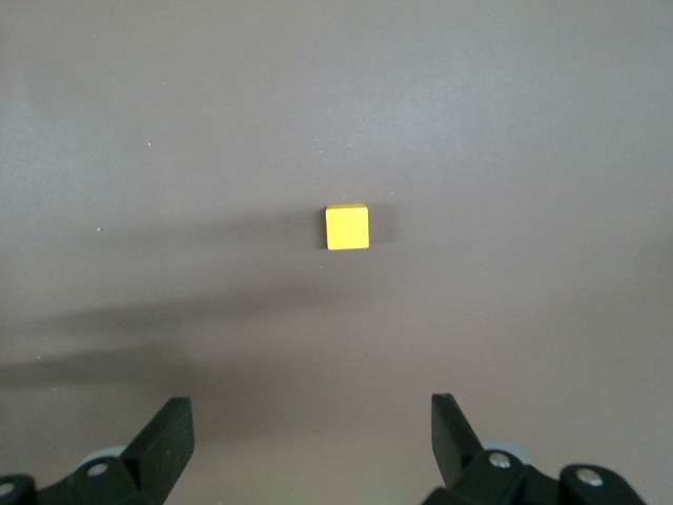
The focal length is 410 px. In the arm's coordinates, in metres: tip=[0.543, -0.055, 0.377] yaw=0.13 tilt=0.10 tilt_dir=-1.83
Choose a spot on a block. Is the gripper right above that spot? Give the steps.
Block: at (347, 226)
Going straight down, the gripper lands at: (338, 244)
Offset right in the picture: about 0.012 m
Offset up in the picture: about 0.022 m
Picture right, in the arm's axes = (cos(yaw), sin(yaw)) = (cos(0.13), sin(0.13)) = (0.992, 0.130)
Picture up, in the arm's axes = (-sin(yaw), cos(yaw)) = (-0.130, 0.992)
Move = offset right * picture right + offset up * picture up = 0.012 * (0.992, 0.130) + 0.022 * (-0.130, 0.992) = (0.009, 0.023) m
Goal = tip + move = (0.543, -0.055) + (0.009, 0.023) = (0.552, -0.032) m
Length of the move = sqrt(0.009^2 + 0.023^2) = 0.025 m
Lined up (within 0.02 m)? 0.025 >= 0.02, so no
